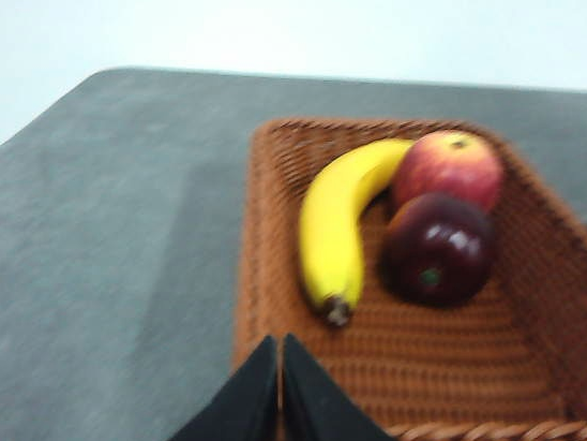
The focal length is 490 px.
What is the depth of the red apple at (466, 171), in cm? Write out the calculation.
Actual size: about 6.9 cm
Opposite edges: (398, 168), (504, 173)
Size in pixels = sqrt((504 - 398)^2 + (173 - 168)^2) = 106 px
Depth = focal length * actual size / size in pixels = 490 * 6.9 / 106 = 31.9 cm
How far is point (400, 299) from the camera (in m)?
0.295
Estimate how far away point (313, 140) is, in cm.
38.4
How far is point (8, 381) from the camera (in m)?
0.245
